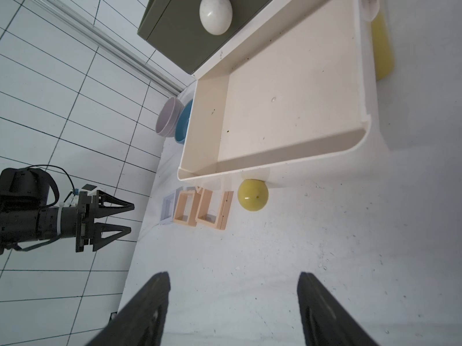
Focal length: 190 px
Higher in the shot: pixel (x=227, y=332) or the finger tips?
The finger tips

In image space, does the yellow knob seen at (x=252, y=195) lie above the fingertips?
Yes

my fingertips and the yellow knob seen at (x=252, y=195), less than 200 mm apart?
Yes

